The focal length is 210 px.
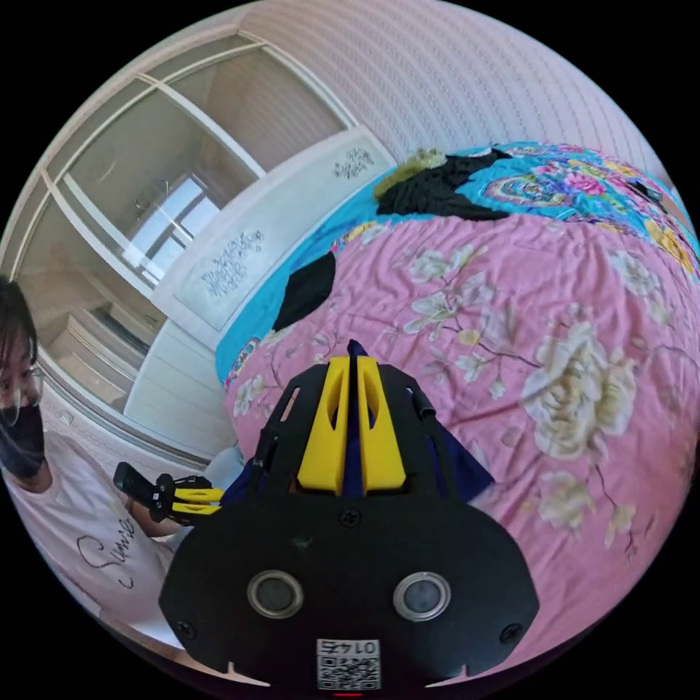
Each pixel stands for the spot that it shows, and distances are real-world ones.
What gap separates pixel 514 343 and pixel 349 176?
4.746 feet

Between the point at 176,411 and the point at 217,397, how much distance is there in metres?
0.320

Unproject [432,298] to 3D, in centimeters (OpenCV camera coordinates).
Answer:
(14.9, -9.9, 33.5)

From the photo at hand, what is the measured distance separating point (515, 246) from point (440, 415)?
0.333 meters

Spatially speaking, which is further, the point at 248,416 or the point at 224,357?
the point at 224,357

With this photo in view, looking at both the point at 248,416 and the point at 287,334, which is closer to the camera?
the point at 248,416

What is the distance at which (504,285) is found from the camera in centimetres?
25.7

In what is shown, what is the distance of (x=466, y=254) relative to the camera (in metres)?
0.332

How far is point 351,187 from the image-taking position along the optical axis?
3.559 ft

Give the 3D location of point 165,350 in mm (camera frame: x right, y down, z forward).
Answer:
(-1093, -30, 945)

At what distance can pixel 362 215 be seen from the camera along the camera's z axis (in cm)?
85.1

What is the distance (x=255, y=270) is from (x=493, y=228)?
41.63 inches

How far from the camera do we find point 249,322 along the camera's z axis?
2.884ft

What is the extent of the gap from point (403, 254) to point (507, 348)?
1.086ft

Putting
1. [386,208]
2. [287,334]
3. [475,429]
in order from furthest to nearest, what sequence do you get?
[386,208] → [287,334] → [475,429]

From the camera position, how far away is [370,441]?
0.070 meters

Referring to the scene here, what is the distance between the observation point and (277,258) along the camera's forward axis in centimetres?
102.2

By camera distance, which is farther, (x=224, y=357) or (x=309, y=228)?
(x=309, y=228)

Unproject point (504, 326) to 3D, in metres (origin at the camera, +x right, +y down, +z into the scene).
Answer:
(0.220, -0.041, 0.238)

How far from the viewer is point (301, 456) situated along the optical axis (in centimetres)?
6.5

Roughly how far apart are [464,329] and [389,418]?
25.8 centimetres

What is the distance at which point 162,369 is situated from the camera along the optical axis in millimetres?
959

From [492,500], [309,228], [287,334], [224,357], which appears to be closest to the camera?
[492,500]
